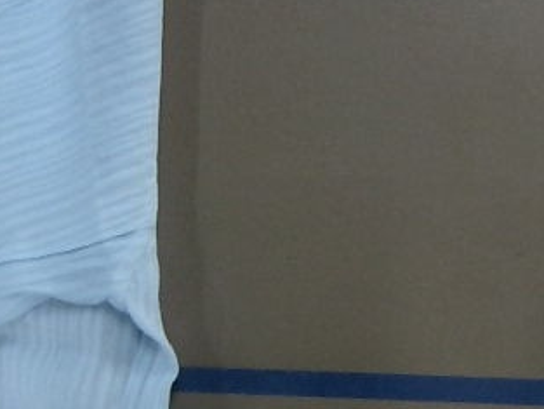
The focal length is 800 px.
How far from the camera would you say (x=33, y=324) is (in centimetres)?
32.5

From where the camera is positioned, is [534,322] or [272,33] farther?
[272,33]

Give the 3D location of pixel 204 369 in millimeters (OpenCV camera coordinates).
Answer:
(-25, 63, 316)

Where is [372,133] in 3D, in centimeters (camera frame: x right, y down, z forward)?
(3.9, -2.8, 31.0)

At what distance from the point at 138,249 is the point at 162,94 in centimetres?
6.2

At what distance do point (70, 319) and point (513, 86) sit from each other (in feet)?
0.632

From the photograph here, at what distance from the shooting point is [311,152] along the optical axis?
1.028ft

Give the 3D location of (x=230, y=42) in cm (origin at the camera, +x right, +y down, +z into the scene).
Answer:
(-1.6, -6.4, 32.2)

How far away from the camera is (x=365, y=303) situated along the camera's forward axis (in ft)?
1.005

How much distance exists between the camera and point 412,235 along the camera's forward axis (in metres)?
0.305

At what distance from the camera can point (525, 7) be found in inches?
11.88

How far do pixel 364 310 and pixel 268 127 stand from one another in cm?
8.0

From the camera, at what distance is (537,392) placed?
293 mm

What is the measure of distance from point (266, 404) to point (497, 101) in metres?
0.146

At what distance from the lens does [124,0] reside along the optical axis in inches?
13.01

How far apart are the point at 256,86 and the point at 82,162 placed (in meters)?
0.074

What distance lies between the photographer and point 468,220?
301 millimetres

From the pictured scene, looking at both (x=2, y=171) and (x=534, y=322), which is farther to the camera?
(x=2, y=171)

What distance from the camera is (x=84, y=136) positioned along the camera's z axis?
0.328 metres

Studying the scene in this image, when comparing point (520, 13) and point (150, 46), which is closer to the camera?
point (520, 13)

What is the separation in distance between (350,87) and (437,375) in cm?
11.5
